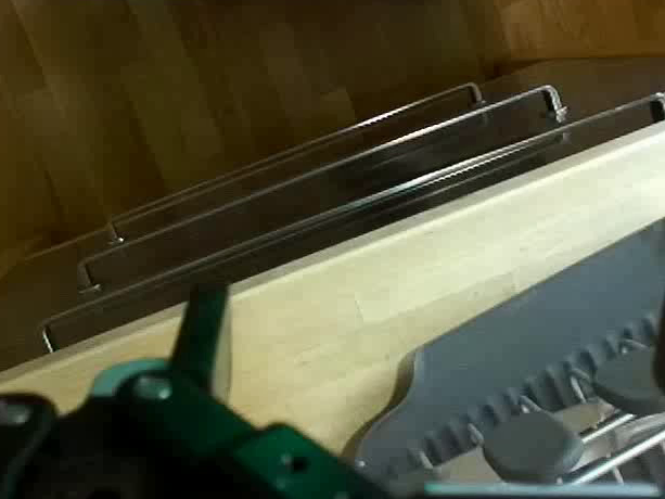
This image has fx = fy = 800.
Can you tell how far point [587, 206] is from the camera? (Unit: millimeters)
The depth is 471 mm.
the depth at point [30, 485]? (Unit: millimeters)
Point [30, 485] sits about 95 mm away.
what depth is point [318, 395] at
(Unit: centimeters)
47.3 cm from the camera.
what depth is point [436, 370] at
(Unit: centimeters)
Depth: 45.8 cm.
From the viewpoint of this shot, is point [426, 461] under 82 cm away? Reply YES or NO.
YES
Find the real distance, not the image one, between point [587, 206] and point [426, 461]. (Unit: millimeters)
It's about 174 mm.
